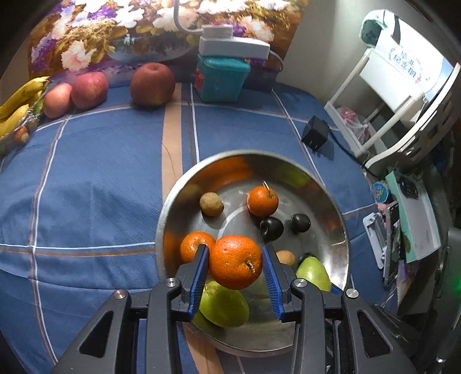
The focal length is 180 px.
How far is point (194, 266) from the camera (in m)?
0.09
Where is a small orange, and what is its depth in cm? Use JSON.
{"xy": [189, 244], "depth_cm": 15.2}
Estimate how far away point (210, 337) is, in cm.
11.6
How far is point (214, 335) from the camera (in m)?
0.12
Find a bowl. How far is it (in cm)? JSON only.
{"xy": [231, 173], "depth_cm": 20.9}
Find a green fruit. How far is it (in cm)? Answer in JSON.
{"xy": [224, 307], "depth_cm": 12.9}
